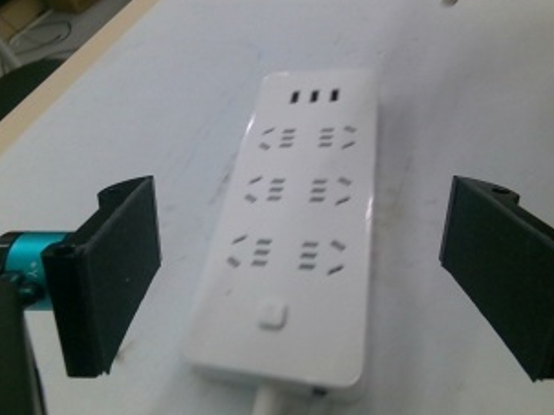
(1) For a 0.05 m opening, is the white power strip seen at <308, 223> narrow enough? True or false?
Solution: False
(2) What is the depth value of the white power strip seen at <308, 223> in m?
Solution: 0.217 m
